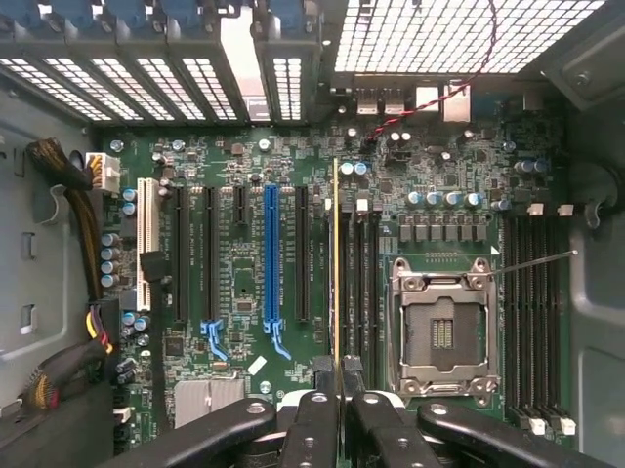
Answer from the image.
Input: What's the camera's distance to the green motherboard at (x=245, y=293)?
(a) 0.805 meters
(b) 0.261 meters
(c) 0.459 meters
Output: (b) 0.261 meters
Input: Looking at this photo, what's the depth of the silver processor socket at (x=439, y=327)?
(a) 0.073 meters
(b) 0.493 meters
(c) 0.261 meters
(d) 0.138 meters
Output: (c) 0.261 meters
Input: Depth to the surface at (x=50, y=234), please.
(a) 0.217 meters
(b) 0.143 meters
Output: (a) 0.217 meters
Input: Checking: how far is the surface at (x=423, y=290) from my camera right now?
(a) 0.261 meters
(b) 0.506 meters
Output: (a) 0.261 meters
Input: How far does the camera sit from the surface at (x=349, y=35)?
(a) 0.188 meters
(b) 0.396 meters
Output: (a) 0.188 meters
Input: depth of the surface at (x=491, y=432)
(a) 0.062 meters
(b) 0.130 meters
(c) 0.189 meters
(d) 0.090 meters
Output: (d) 0.090 meters
